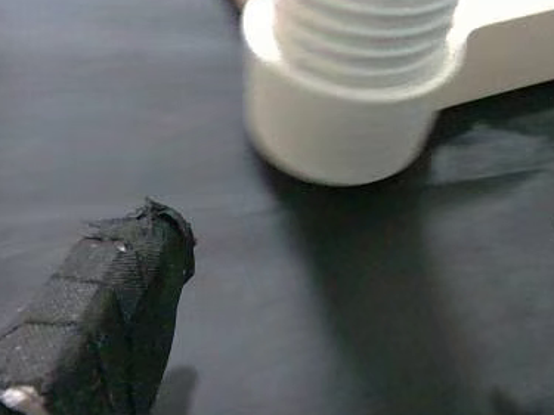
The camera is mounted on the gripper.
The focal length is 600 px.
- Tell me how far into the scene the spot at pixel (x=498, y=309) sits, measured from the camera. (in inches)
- around 5.5 inches
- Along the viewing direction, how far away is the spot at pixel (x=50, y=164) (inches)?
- around 6.1 inches
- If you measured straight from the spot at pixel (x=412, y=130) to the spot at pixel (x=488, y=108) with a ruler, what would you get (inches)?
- around 2.0 inches
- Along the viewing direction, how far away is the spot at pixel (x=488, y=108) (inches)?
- around 7.1 inches
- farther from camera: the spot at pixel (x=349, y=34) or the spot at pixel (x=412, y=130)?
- the spot at pixel (x=412, y=130)
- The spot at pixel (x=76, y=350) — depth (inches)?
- around 2.7 inches
